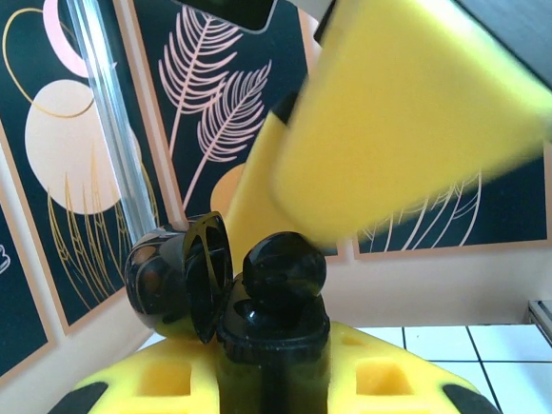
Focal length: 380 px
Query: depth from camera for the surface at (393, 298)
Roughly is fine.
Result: 72 centimeters, roughly.
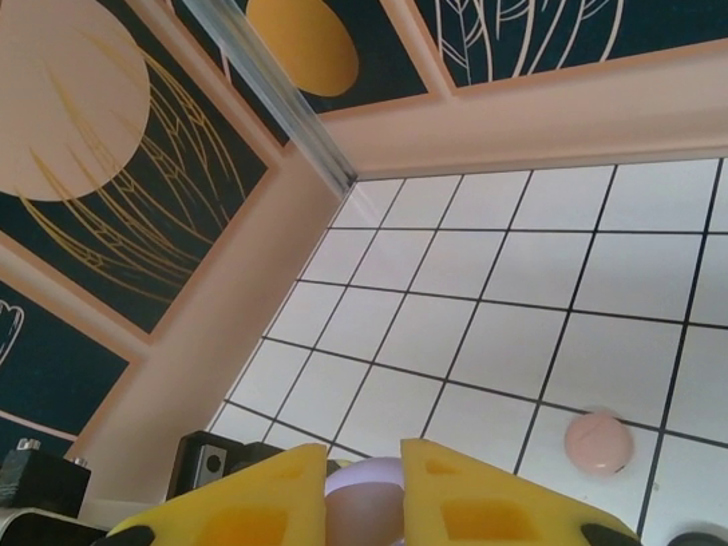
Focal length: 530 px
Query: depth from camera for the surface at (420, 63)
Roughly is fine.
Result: 66 centimeters, roughly.
